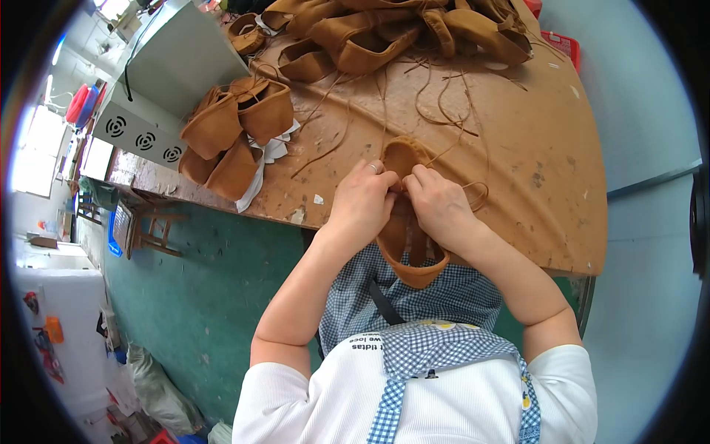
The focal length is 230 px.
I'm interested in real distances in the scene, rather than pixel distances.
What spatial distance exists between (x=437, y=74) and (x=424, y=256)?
35.9 cm

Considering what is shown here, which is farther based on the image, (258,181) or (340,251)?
(258,181)

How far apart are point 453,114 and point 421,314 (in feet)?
1.206

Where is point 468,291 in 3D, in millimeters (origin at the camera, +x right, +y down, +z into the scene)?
(221, 139, 413)

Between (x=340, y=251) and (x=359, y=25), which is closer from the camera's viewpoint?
(x=340, y=251)

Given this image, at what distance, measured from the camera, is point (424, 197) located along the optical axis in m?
0.279

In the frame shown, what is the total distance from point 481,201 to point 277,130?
354 mm

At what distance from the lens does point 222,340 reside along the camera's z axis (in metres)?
1.101

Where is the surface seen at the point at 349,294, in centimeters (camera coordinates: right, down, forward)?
(-2.3, 15.2, 46.8)

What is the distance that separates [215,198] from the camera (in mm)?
404

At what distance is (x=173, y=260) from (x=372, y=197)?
164.0 cm

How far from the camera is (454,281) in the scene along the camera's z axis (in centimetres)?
42.2

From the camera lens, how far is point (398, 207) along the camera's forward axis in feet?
1.164

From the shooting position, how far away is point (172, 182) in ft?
1.400

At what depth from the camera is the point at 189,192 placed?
41.4 centimetres

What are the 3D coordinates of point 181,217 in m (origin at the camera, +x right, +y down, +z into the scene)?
(-1.216, -0.035, 1.188)

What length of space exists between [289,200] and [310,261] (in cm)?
15.2

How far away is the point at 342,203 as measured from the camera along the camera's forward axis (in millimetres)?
281

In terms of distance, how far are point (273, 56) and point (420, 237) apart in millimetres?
540

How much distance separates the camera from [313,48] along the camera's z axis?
1.223 feet
